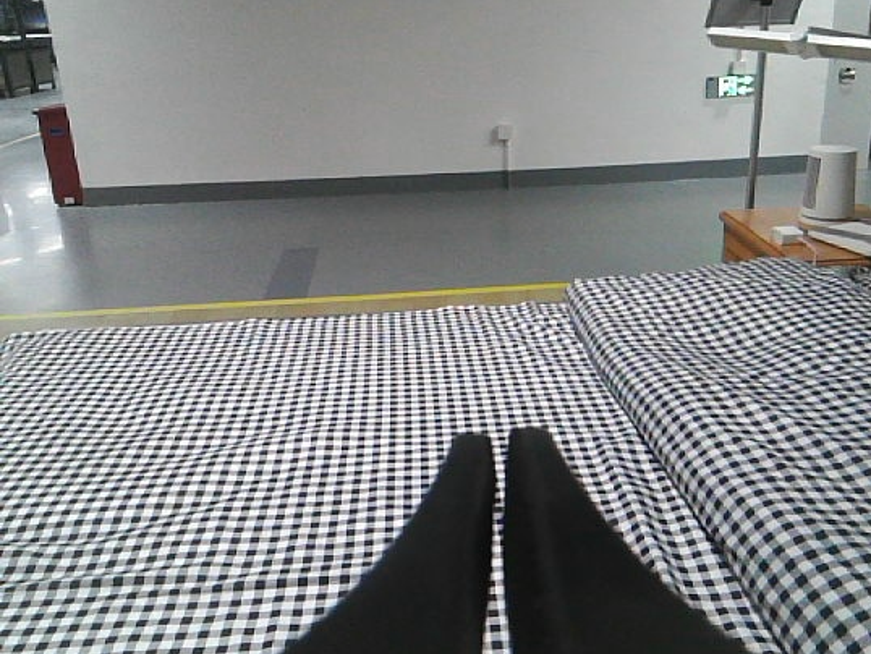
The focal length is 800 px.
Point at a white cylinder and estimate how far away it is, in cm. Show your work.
Pixel: (829, 199)
Endpoints: (827, 219), (831, 147)
Size in pixels = √((831 − 827)² + (219 − 147)²) = 72 px
Actual size ≈ 17.8 cm
Depth = focal length × actual size ÷ size in pixels = 800 × 17.8 ÷ 72 = 197.8 cm
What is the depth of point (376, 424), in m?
1.11
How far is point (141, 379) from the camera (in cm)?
127.2
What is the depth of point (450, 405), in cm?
115.9
